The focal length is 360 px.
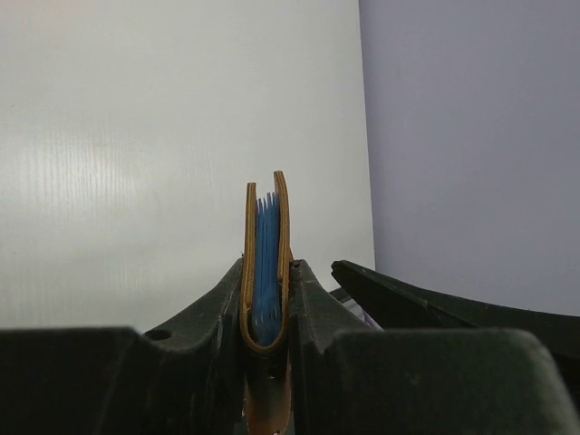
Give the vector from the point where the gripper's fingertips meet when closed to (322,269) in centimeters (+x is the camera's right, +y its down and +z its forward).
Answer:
(6.1, 6.9, 50.5)

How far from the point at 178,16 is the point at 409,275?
0.669m

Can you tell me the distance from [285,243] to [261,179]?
421mm

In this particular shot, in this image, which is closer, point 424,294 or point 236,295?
point 236,295

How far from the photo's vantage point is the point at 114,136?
0.359 metres

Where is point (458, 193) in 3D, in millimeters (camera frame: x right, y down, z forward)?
(345, -59, 736)

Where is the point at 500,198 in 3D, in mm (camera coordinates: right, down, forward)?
(407, -45, 688)

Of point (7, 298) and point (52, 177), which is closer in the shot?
point (7, 298)

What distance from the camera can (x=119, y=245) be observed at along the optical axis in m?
0.359

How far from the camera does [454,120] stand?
0.732 meters

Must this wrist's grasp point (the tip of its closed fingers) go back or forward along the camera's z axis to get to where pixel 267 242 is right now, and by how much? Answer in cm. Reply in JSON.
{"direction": "back", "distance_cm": 3.0}

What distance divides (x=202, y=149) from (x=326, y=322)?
0.402m

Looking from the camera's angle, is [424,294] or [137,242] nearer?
[424,294]

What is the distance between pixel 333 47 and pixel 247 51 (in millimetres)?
264

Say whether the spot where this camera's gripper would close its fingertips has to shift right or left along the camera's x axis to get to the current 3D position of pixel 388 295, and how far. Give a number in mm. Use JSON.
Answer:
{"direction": "right", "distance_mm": 51}

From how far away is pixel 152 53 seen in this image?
0.395m

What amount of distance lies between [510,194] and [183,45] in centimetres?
62.8

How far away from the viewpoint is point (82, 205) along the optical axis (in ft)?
1.089

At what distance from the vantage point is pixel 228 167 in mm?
480

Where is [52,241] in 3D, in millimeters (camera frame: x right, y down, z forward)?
(-213, 17, 312)

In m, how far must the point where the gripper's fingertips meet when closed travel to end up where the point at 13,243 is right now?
0.265

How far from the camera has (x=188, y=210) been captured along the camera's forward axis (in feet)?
1.402

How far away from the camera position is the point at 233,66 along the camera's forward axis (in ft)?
1.616

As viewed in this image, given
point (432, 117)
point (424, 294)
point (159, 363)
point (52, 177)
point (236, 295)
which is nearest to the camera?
point (159, 363)

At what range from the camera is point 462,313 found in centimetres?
14.6

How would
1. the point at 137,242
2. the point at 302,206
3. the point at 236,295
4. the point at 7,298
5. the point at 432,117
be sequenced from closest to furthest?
the point at 236,295 < the point at 7,298 < the point at 137,242 < the point at 302,206 < the point at 432,117

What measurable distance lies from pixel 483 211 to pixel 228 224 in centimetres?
52.4
